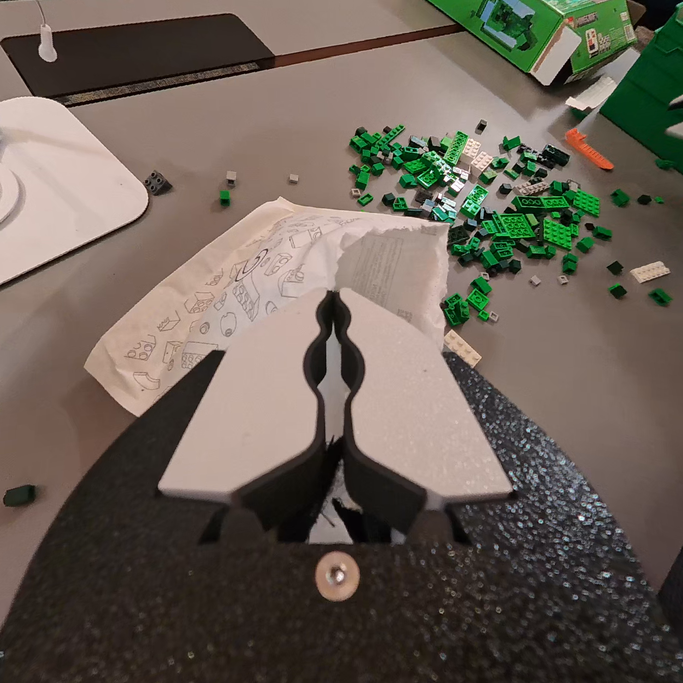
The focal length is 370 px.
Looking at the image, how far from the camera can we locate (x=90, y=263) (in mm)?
264

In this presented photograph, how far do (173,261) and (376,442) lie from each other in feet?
0.858

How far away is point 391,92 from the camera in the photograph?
442 mm

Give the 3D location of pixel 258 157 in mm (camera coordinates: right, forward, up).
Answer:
(-80, 346, 181)

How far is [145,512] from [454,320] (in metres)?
0.289

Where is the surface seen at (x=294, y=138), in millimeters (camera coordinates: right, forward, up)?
(-49, 369, 213)

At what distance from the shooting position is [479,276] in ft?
1.104

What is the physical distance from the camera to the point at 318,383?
106 millimetres

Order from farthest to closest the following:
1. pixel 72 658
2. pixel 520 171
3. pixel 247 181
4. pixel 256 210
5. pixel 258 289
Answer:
pixel 520 171
pixel 247 181
pixel 256 210
pixel 258 289
pixel 72 658

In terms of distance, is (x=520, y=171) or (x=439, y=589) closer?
(x=439, y=589)

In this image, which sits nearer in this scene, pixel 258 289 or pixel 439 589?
pixel 439 589

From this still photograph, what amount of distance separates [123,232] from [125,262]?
0.094 ft

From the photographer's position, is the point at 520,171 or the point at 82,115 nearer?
the point at 82,115

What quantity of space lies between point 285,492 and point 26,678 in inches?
1.52

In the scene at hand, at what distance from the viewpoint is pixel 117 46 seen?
0.364 m

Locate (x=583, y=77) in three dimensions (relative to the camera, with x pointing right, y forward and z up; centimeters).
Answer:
(37.3, 55.3, 41.0)

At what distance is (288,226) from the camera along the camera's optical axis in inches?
7.43

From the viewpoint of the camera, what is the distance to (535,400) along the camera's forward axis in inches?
12.03

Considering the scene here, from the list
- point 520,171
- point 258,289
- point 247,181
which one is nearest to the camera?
point 258,289

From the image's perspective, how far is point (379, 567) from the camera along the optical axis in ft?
0.173

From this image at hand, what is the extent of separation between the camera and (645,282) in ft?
1.294

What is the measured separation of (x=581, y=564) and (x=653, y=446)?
339 millimetres

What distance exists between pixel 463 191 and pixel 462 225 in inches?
2.14
